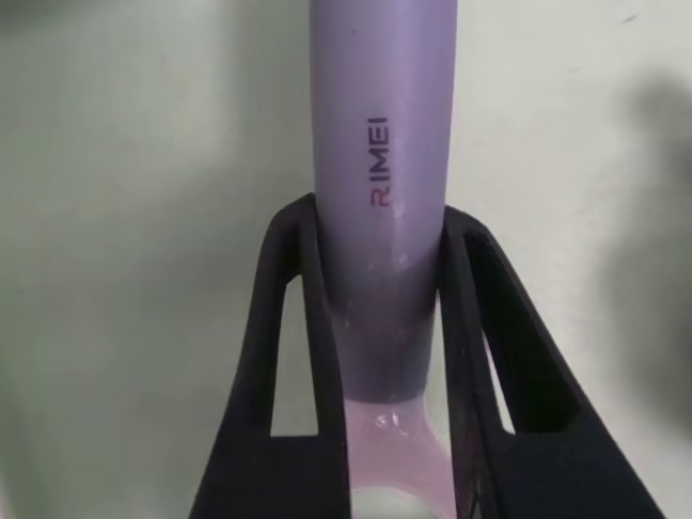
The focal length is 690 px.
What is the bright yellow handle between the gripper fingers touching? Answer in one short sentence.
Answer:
The handle is purple, not yellow, and the black gripper fingers are touching its sides.
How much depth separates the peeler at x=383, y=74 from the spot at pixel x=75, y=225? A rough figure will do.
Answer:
Approximately 3 cm.
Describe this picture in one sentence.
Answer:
Two black gripper fingers hold the smooth purple handle of a tool with a paler pinkish part at its lower end, above a pale, blurry surface.
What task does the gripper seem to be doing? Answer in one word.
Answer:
Grasping
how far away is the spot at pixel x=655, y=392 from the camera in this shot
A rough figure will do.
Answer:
16 cm from the camera.
